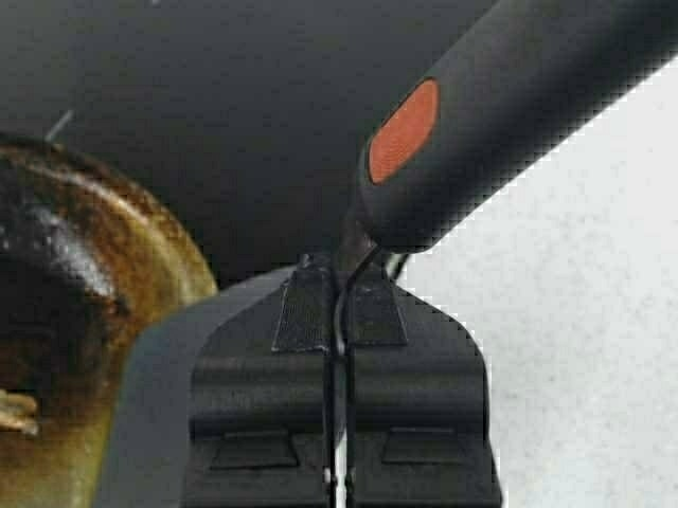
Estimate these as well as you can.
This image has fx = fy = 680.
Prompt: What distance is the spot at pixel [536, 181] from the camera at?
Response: Approx. 27.4 cm

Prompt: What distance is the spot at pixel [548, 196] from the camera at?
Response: Approx. 27.0 cm

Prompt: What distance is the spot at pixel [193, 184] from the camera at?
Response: Approx. 27.9 cm

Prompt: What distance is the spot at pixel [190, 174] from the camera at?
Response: Approx. 28.2 cm

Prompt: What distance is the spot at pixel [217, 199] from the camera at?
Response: Approx. 27.4 cm

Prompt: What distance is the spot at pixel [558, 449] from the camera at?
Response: Approx. 21.9 cm

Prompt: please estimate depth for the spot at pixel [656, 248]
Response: Approx. 25.6 cm

